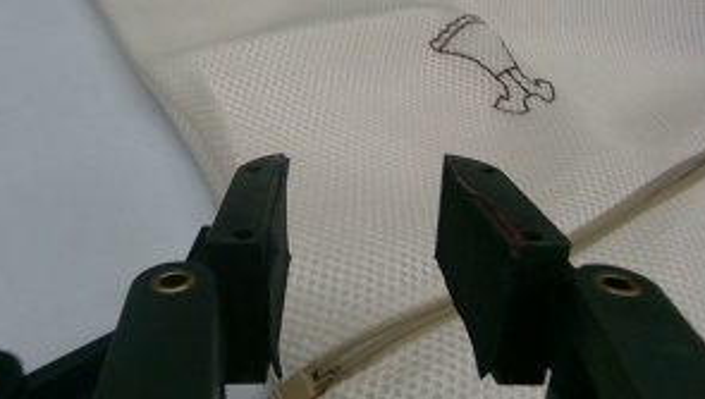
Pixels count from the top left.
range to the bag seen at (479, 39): 12.3 inches
